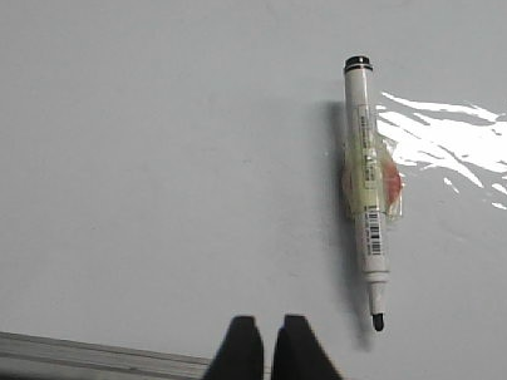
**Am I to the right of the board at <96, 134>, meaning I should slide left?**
Yes.

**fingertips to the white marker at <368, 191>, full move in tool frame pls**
Right: 1.9 inches; down: 1.4 inches; forward: 7.0 inches.

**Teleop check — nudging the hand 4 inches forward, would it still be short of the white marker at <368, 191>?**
Yes.

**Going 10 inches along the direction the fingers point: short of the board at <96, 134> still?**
No.

